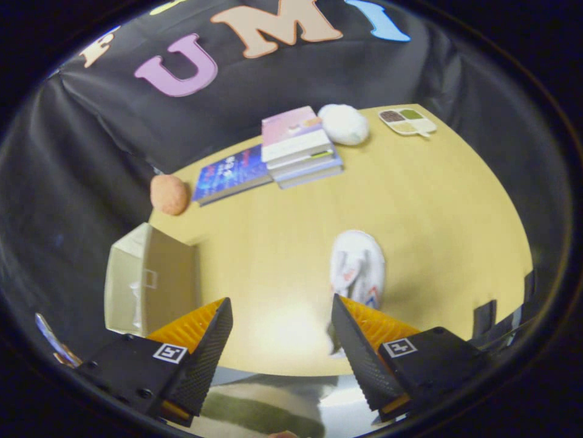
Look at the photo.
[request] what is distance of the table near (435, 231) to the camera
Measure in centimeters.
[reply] 31.5cm
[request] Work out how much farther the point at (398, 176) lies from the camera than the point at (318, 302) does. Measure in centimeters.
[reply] 8.2cm
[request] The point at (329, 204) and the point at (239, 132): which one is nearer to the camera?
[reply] the point at (329, 204)
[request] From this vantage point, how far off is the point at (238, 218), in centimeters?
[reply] 50.1cm
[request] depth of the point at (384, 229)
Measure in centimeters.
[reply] 35.8cm
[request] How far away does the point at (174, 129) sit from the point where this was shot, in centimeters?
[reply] 70.2cm
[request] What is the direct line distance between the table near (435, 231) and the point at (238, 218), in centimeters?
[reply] 45.8cm
